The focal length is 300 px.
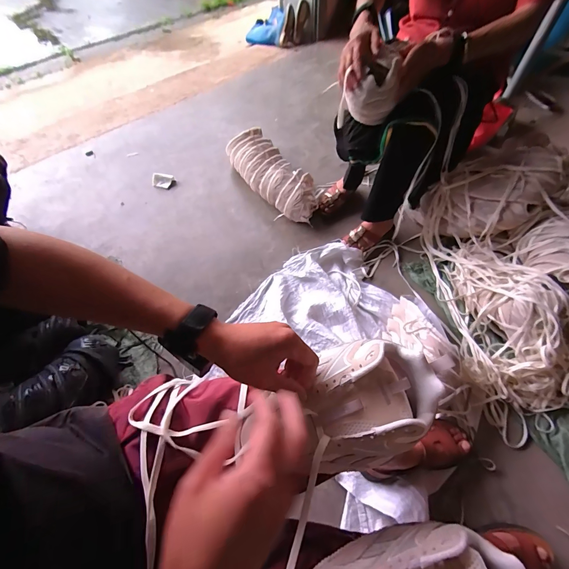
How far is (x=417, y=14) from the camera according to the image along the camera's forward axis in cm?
83.3

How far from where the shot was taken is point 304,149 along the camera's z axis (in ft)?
4.673

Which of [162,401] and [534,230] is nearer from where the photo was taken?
[162,401]

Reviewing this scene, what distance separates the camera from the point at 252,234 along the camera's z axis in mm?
1189

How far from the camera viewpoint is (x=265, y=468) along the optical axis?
0.223 m

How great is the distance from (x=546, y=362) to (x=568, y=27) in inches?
64.90

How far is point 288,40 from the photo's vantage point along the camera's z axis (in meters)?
1.938

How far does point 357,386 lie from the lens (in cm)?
35.3

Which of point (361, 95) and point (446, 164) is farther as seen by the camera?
point (446, 164)

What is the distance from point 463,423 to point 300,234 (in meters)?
0.795

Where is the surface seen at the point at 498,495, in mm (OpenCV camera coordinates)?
(518, 512, 730)

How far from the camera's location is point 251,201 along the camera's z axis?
1233 millimetres

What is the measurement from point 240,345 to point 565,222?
0.928 m

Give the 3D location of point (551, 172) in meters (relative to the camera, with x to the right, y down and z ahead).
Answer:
(0.692, -0.290, 0.781)

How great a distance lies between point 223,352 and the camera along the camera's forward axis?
1.050ft

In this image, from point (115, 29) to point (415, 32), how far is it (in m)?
2.113

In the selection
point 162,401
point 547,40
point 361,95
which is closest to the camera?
point 162,401

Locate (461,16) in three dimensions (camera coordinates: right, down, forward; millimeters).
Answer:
(444, -672, 756)

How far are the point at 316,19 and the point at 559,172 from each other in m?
1.802

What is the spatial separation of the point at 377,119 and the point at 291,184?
0.406 metres

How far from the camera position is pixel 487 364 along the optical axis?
0.833 m

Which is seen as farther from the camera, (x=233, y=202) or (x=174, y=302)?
(x=233, y=202)

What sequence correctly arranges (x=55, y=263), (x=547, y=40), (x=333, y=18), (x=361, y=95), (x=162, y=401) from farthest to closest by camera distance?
(x=333, y=18)
(x=547, y=40)
(x=361, y=95)
(x=162, y=401)
(x=55, y=263)
